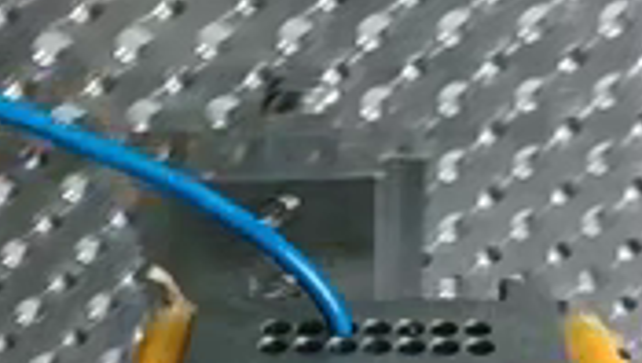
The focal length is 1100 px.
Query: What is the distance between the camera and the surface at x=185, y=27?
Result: 0.274 meters.
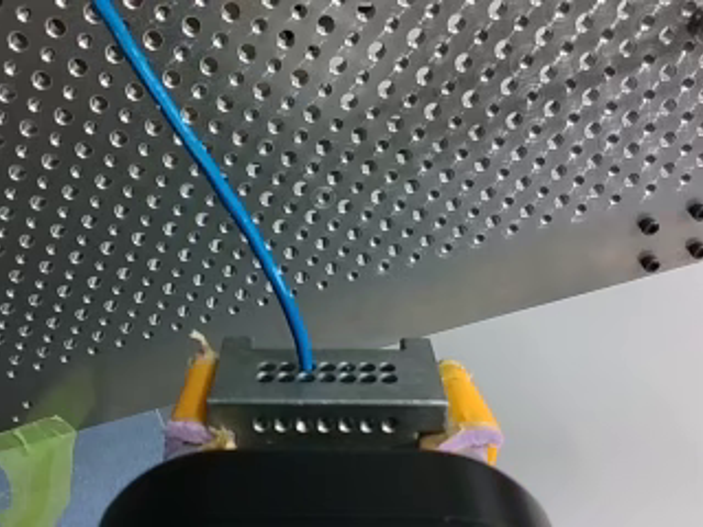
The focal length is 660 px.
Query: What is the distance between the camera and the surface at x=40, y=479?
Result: 0.482 meters.
